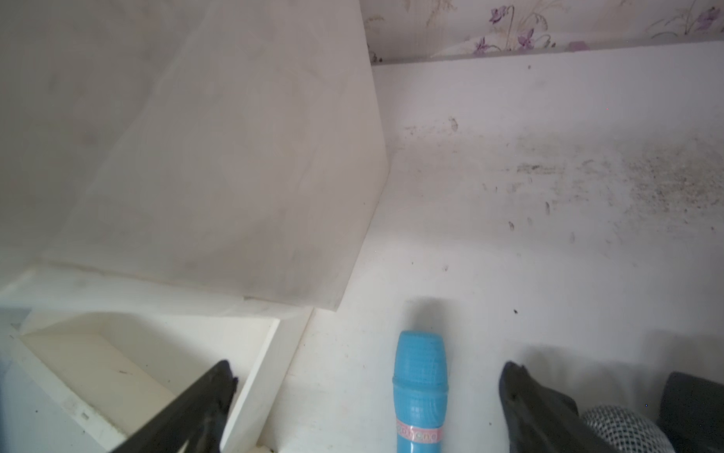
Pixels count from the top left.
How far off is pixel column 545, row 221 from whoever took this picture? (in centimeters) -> 26.2 cm
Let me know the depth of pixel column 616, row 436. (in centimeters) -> 17.1 cm
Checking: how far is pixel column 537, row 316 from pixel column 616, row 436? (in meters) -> 0.085 m
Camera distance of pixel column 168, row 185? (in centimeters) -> 8.3 cm
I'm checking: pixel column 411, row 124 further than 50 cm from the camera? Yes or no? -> no
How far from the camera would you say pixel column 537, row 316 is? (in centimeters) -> 23.8 cm
